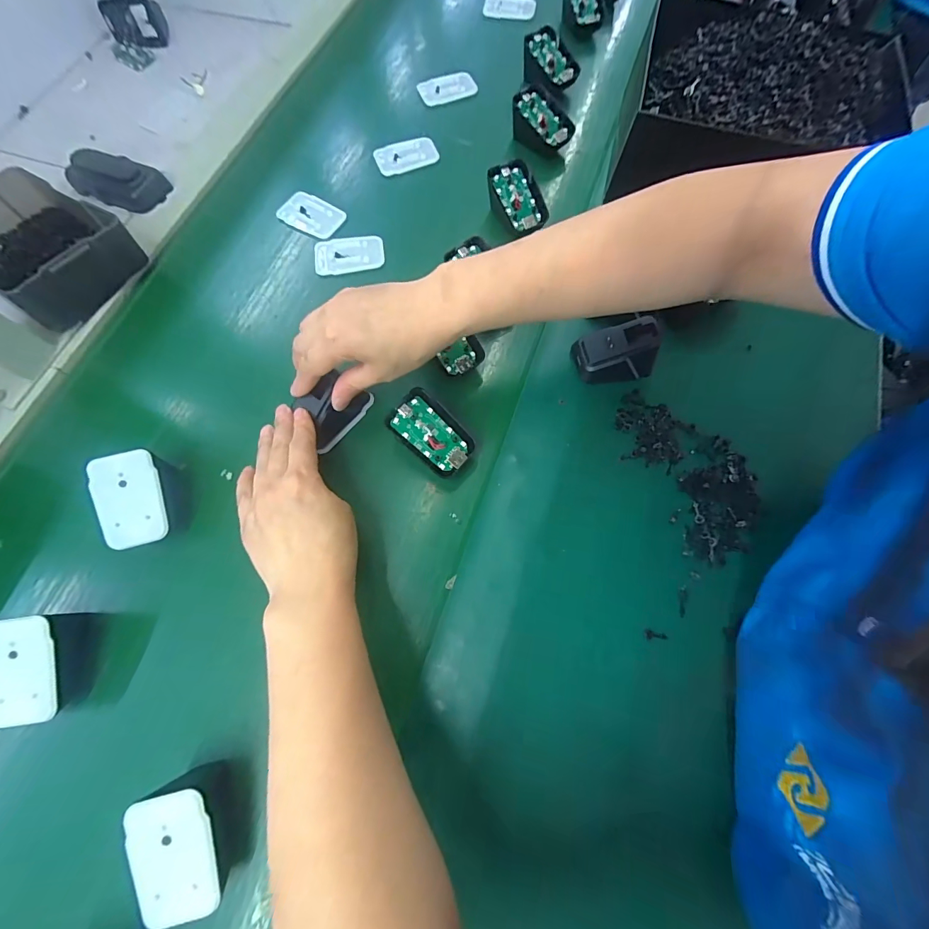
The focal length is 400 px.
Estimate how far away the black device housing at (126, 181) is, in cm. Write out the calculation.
Edge pixels: (69, 160), (166, 198)
Actual span ~ 11.3 cm
Span in pixels = sqrt((166 - 69)**2 + (198 - 160)**2) = 104 px
Distance from the camera = focal length * actual span / span in pixels = 400 * 11.3 / 104 = 43.5 cm
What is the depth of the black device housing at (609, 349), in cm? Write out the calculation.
Edge pixels: (573, 364), (660, 336)
Actual span ~ 7.7 cm
Span in pixels = sqrt((660 - 573)**2 + (364 - 336)**2) = 91 px
Distance from the camera = focal length * actual span / span in pixels = 400 * 7.7 / 91 = 33.8 cm
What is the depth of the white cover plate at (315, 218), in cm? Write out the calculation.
Edge pixels: (284, 202), (338, 229)
Actual span ~ 6.4 cm
Span in pixels = sqrt((338 - 284)**2 + (229 - 202)**2) = 60 px
Distance from the camera = focal length * actual span / span in pixels = 400 * 6.4 / 60 = 42.7 cm
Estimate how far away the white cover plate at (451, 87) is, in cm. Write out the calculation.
Edge pixels: (419, 96), (475, 81)
Actual span ~ 7.1 cm
Span in pixels = sqrt((475 - 419)**2 + (96 - 81)**2) = 58 px
Distance from the camera = focal length * actual span / span in pixels = 400 * 7.1 / 58 = 49.0 cm
